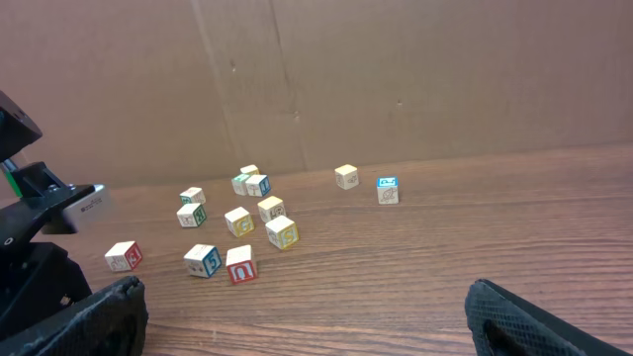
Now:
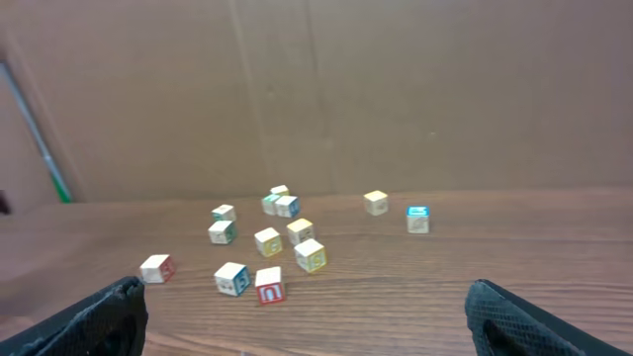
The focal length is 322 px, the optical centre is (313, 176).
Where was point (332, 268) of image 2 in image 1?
[304, 243]
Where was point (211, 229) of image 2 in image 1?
[179, 213]
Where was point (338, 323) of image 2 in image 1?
[311, 296]
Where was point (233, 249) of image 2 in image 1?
[203, 231]
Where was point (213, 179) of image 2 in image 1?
[179, 162]
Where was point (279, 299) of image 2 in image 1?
[251, 277]
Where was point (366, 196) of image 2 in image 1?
[336, 170]
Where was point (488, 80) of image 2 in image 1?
[452, 47]
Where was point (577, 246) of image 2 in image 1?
[537, 206]
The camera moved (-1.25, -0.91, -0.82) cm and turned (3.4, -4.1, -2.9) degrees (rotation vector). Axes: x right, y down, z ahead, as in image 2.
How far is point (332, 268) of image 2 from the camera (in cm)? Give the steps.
Same point in image 1: (304, 243)
Lens distortion: small
With the camera's turn undone = (304, 243) rotated by (-3.4, 4.1, 2.9) degrees = (323, 263)
Shift in x = 323 - 332 = -9 px, too small to triangulate
Depth ≈ 43.8 cm
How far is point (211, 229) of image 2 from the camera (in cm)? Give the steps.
Same point in image 1: (179, 213)
Lens distortion: small
With the camera's turn undone = (179, 213) rotated by (-3.4, 4.1, 2.9) degrees = (202, 225)
Shift in x = 202 - 211 = -9 px, too small to triangulate
Depth ≈ 54.2 cm
